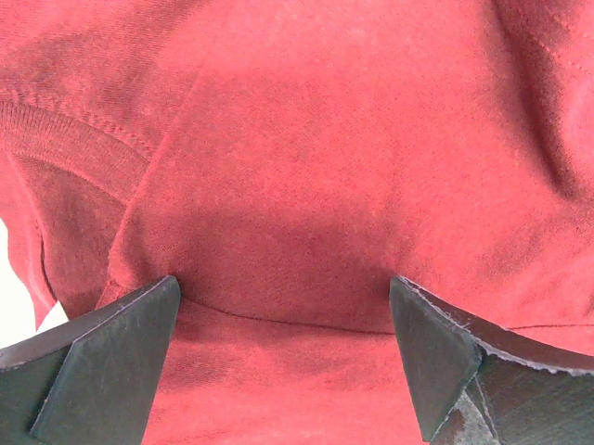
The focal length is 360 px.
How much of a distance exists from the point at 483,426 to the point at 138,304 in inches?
3.85

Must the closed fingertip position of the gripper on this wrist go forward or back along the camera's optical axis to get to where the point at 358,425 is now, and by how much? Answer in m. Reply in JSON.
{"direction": "forward", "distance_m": 0.034}

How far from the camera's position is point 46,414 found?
2.79 inches

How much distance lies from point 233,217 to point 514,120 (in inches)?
4.66

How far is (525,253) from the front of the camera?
156 millimetres

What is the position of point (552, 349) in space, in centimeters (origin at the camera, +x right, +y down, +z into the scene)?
(5.4, 2.7, 7.7)

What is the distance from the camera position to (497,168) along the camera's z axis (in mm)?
149

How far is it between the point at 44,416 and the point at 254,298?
8.9 cm

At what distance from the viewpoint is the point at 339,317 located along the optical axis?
0.522 ft

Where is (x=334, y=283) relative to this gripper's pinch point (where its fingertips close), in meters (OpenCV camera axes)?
(0.022, 0.000, 0.007)

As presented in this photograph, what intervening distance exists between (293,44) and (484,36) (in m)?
0.071

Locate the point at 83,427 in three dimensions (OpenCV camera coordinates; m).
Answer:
(-0.051, 0.047, 0.083)

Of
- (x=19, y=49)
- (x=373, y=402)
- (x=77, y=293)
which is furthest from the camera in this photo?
(x=373, y=402)

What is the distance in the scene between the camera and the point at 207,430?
16.9 centimetres

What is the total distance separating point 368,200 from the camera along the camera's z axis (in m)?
0.145

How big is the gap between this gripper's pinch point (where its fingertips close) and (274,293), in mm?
8

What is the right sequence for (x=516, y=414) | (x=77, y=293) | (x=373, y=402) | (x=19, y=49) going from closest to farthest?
(x=516, y=414)
(x=19, y=49)
(x=77, y=293)
(x=373, y=402)

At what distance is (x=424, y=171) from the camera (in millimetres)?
145

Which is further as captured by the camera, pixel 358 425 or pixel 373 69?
pixel 358 425

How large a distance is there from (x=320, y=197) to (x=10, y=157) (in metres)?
0.111

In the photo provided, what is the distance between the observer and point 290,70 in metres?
0.130

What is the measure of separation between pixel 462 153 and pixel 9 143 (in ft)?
0.547

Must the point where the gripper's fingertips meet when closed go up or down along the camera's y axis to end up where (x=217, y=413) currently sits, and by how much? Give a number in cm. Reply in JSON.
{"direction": "down", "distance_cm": 6.1}

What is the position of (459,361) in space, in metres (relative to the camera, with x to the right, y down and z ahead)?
(0.037, 0.032, 0.085)

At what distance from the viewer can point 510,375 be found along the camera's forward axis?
0.065 meters

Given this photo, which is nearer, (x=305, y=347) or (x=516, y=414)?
(x=516, y=414)

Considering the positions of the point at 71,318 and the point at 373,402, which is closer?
the point at 71,318
